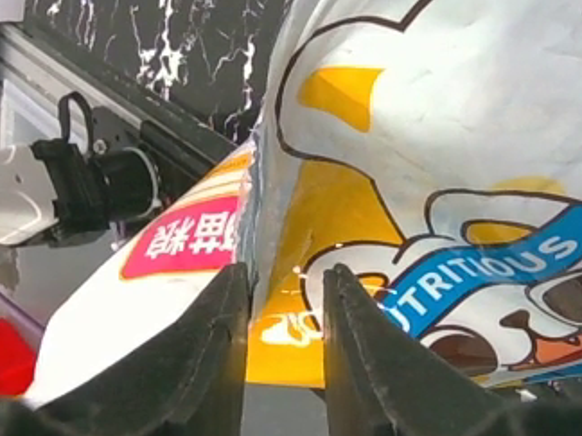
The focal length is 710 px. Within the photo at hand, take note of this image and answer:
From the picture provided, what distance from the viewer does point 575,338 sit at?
0.687 ft

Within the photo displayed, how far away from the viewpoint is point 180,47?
593mm

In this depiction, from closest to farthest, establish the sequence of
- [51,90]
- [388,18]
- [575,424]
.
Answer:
[575,424] → [388,18] → [51,90]

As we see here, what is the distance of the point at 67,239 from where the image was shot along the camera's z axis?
57.6 centimetres

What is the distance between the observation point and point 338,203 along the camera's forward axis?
0.580 feet

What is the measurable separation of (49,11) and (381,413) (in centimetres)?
74.5

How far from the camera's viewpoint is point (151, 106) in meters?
0.641

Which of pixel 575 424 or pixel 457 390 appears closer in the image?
pixel 575 424

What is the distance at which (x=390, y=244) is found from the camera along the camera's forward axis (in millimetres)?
189

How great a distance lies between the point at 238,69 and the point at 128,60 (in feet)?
0.496

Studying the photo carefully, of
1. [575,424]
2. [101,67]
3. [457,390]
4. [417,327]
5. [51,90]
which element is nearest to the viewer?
[575,424]

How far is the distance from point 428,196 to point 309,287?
4.6 cm

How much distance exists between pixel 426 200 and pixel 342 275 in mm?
46

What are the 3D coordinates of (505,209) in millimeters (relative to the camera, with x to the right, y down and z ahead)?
(52, -2, 171)

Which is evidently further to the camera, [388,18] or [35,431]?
[388,18]

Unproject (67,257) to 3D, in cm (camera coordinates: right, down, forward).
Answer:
(-26.0, 4.5, 82.1)

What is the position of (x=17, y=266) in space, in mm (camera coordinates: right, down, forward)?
(-359, 63, 924)

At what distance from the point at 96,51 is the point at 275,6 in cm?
25.2

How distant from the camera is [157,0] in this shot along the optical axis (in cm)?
60.0

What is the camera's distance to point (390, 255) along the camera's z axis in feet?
0.634

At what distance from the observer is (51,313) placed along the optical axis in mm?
882

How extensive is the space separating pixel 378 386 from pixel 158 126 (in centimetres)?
57.7

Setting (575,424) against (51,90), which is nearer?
(575,424)
